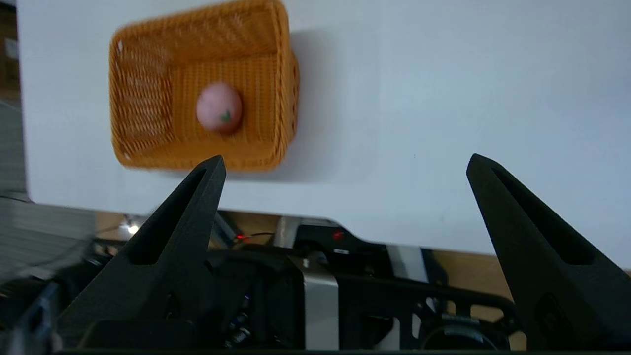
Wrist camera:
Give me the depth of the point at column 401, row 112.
Close to 15.0 inches.

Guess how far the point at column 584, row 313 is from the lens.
Roughly 2.6 inches from the viewpoint.

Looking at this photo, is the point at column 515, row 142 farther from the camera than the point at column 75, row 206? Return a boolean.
False

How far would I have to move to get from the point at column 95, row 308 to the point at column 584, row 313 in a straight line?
Straight line: 4.0 inches.

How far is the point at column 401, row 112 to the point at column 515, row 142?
Around 4.9 inches, point to point.

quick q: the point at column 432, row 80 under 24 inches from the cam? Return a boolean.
True

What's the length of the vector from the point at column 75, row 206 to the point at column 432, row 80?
Approximately 27.8 inches.

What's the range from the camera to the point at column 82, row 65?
Roughly 24.7 inches from the viewpoint.

